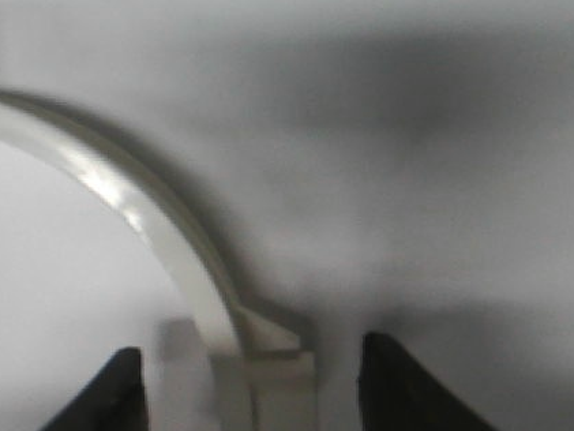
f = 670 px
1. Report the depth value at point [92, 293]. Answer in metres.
0.134 metres
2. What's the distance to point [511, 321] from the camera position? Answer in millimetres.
136 millimetres
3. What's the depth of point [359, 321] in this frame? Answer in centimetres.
13.5 centimetres
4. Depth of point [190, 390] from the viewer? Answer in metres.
0.137 metres
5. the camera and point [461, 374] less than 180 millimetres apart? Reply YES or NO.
YES
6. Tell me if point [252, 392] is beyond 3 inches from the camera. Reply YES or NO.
YES
